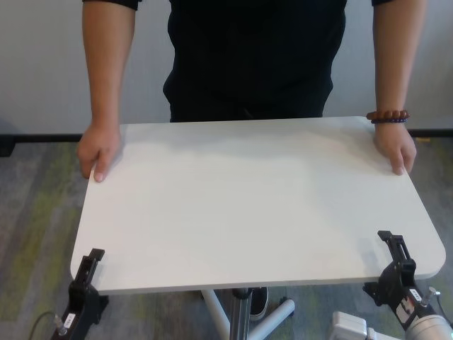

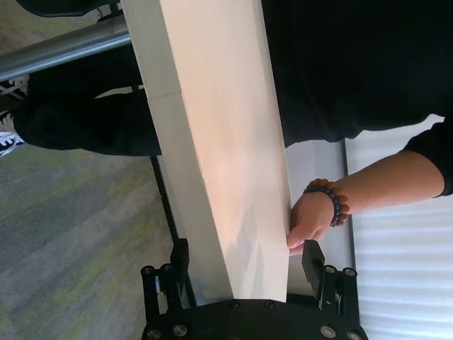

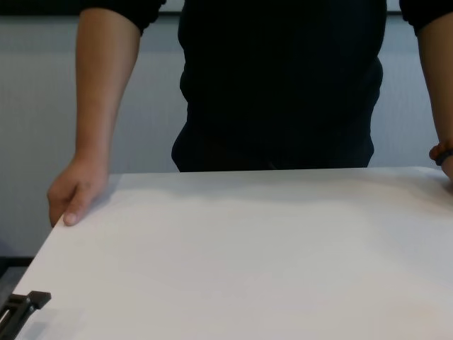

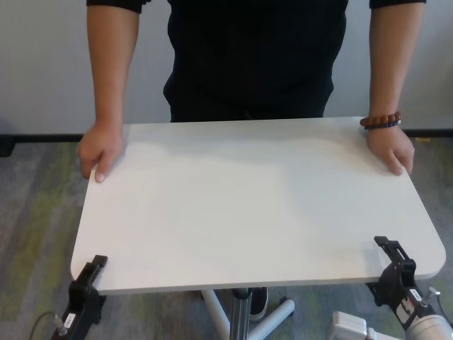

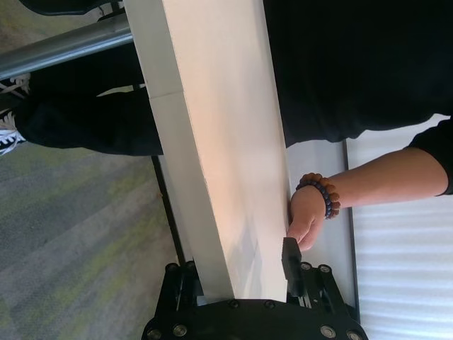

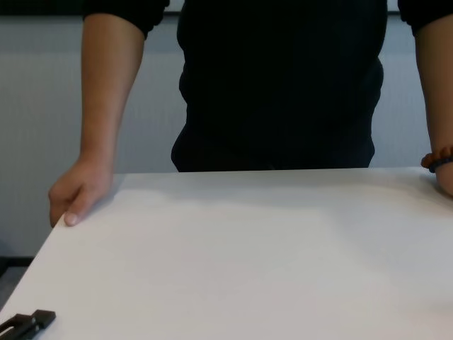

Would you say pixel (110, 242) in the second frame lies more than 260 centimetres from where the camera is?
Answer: no
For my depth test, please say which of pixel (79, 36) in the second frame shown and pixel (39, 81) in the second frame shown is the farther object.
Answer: pixel (39, 81) in the second frame shown
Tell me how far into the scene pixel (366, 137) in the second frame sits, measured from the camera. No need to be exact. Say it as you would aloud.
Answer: one hundred twenty-four centimetres
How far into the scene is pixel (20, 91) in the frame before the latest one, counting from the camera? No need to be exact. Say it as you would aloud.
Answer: seventy-nine centimetres
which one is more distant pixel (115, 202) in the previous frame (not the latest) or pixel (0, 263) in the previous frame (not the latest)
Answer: pixel (115, 202) in the previous frame (not the latest)
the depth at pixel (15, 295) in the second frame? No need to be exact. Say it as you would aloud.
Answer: seventy-eight centimetres
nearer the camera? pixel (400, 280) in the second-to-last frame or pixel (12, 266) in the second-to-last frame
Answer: pixel (12, 266) in the second-to-last frame
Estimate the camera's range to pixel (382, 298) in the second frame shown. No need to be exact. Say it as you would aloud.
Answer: one hundred forty-two centimetres
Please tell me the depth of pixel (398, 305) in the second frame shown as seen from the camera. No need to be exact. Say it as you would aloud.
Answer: one hundred forty centimetres
